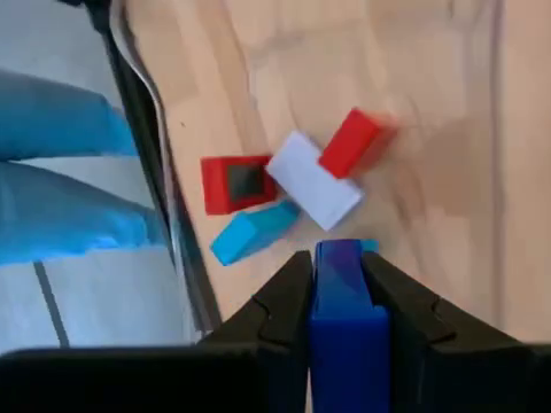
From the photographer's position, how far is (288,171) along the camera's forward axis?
0.821ft

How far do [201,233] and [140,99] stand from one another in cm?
12.4

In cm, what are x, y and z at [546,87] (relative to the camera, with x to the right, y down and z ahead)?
(14.9, -6.5, 19.2)

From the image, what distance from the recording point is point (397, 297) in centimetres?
7.4

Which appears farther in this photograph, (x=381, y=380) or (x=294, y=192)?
(x=294, y=192)

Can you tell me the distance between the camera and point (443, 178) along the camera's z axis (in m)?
0.224

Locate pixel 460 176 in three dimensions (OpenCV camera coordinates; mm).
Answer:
(113, -19, 219)

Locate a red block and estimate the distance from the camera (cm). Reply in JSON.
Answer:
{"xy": [352, 142], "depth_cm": 18.2}

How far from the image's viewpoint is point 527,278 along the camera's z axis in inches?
8.26

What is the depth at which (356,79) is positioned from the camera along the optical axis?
24.0 centimetres

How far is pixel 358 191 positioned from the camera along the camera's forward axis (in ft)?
0.770

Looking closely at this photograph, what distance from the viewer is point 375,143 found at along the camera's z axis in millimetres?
196

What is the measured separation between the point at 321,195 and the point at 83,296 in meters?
1.805

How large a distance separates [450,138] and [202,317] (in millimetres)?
243

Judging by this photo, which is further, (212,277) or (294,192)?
(212,277)

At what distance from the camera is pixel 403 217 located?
0.782 ft

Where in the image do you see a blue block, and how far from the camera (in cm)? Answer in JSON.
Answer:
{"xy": [342, 301], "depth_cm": 7.7}

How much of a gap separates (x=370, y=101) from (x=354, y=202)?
0.067m
